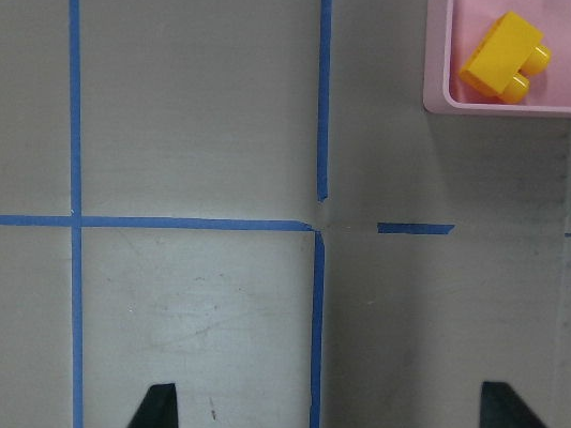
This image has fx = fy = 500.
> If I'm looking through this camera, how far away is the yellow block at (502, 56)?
17.0 inches, roughly.
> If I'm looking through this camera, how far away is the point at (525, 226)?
18.8 inches, roughly.
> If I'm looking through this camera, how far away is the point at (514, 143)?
18.5 inches, roughly.
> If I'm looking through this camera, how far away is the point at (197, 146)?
19.0 inches, roughly.
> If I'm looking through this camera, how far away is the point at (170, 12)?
18.4 inches, roughly.
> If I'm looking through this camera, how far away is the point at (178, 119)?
18.9 inches, roughly.
